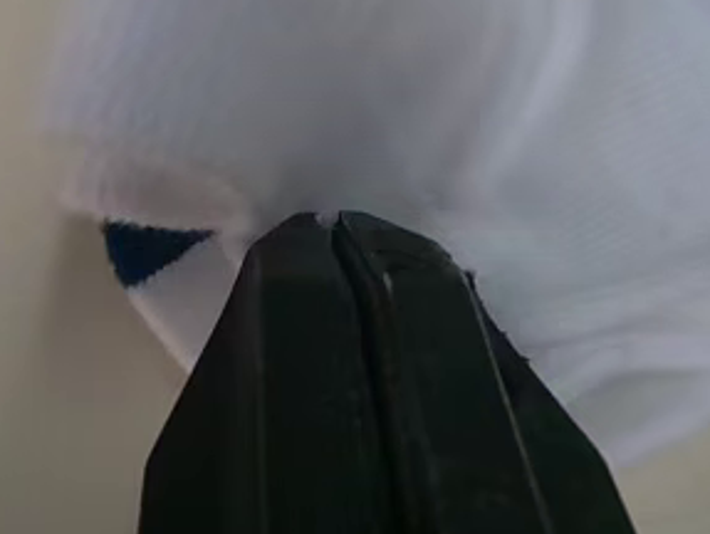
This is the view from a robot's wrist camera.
Query: Pixel (449, 263) nearer to the lens than pixel (686, 416)? Write 1 for yes and 0 for no.
Result: 1
Query: i need the depth for pixel (186, 347)
In cm, please.
Result: 10.2
Query: Roughly how far is pixel (503, 154) from pixel (619, 278) in the actual scene? In cm, please.
Result: 1.7
Query: What's the distance to pixel (503, 154) from the camera position? In cm, please.
Result: 10.4
Query: Which of these is closer to the viewer: pixel (389, 466) or pixel (619, 278)?
Result: pixel (389, 466)
Query: Along the viewing direction, how far away is pixel (357, 119)? In cm, please.
Result: 9.9
